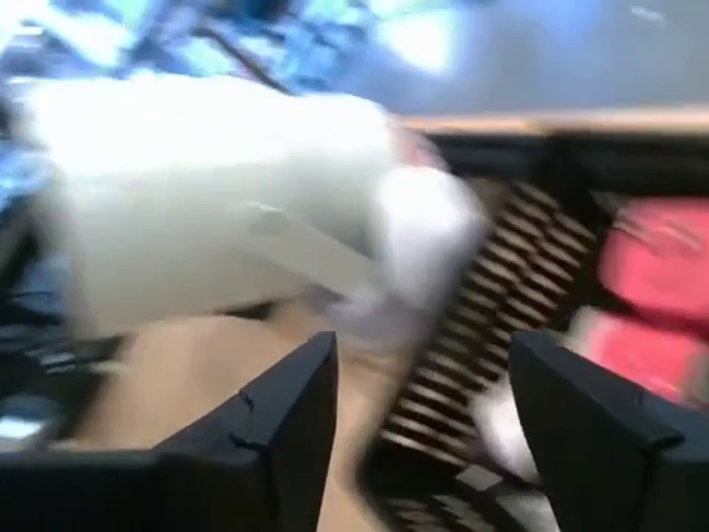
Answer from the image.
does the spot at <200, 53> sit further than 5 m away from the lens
Nope.

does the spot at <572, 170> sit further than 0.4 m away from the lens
Nope.

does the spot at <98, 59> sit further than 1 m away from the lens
Yep.

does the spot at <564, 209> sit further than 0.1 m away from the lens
Yep.

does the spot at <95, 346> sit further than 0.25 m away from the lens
Yep.

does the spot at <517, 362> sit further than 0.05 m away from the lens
Yep.

